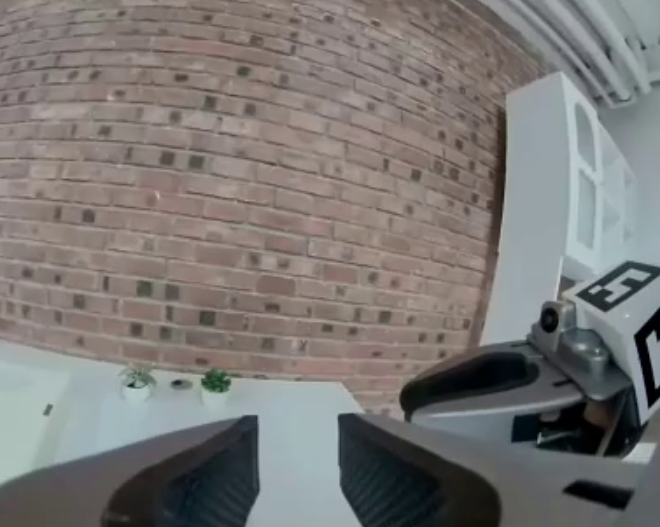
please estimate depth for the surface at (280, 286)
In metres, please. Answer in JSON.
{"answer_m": 0.737}
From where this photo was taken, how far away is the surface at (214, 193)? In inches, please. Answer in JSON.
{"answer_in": 26.1}
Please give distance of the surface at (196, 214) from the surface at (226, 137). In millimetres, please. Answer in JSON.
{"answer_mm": 229}
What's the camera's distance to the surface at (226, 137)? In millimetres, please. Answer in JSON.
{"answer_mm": 663}
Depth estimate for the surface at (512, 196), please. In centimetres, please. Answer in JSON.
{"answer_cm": 89.9}
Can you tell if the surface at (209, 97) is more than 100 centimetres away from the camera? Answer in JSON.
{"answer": false}
